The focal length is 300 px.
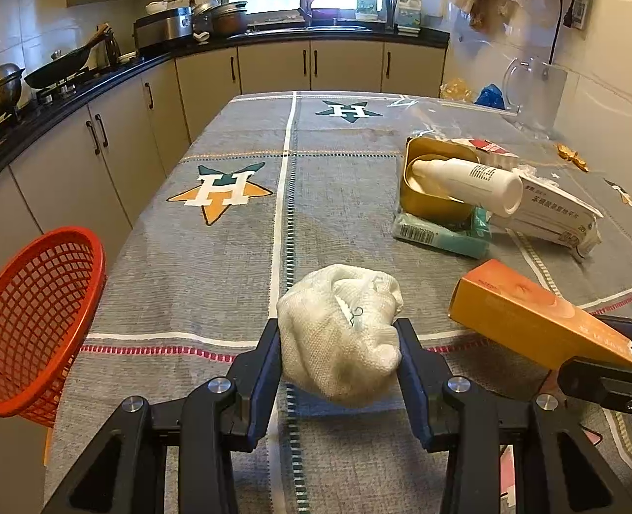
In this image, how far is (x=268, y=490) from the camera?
0.106 meters

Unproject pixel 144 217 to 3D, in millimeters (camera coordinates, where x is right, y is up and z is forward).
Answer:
(-160, 35, 248)

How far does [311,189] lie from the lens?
27.8 cm

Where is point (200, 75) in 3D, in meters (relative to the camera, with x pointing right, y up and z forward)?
(-0.631, 0.942, 1.305)

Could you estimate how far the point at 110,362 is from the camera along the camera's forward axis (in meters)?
0.149

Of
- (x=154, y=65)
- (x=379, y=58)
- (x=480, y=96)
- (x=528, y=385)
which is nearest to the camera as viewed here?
(x=528, y=385)

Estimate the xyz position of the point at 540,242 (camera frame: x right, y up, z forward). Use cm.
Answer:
(20.7, 1.2, 22.4)

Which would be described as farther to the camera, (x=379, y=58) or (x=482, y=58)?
(x=379, y=58)

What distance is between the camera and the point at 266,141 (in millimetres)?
360

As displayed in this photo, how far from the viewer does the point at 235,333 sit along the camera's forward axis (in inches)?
6.74

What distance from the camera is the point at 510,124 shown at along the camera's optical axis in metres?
0.457

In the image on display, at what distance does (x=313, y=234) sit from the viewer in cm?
23.2

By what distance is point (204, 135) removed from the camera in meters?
0.379

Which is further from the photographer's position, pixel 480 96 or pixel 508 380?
pixel 480 96

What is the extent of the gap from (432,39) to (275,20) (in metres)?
1.030

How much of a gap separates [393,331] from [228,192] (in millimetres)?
225

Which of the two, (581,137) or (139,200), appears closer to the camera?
(581,137)

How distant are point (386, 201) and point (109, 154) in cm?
107.5

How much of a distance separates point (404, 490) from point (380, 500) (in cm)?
1.2

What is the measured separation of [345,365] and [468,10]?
130.4 centimetres

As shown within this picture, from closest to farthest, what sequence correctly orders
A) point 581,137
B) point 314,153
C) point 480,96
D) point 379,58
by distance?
point 314,153
point 581,137
point 480,96
point 379,58

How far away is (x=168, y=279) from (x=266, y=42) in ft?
4.860

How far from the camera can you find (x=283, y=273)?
20.5 cm
